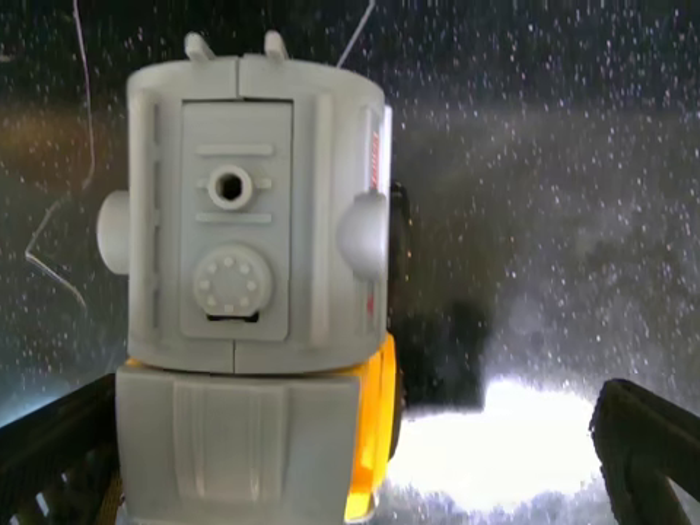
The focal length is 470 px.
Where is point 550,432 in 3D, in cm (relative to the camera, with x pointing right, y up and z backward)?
(6.0, -5.0, -14.1)

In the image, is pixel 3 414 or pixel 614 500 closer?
pixel 614 500

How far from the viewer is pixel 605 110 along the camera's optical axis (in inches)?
5.45

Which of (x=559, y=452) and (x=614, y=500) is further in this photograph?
(x=559, y=452)

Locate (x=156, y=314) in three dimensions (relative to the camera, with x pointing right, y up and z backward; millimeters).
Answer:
(-31, -8, -74)

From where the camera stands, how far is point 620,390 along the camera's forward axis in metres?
0.092

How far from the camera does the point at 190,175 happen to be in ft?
0.238

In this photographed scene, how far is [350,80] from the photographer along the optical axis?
0.075m

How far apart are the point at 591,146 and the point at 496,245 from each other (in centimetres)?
4.0

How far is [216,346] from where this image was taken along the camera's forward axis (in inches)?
2.92

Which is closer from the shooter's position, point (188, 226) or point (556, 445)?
point (188, 226)

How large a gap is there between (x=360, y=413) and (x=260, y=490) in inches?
0.83

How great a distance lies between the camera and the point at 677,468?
0.242 ft

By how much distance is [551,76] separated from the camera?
0.138 m

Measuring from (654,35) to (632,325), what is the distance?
0.085 metres

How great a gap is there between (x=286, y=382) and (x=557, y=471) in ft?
0.350

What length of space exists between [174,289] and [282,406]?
0.025 metres

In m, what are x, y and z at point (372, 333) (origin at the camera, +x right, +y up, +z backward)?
(0.004, -0.012, -0.082)

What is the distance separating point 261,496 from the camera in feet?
0.252

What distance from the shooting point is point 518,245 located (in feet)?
0.458
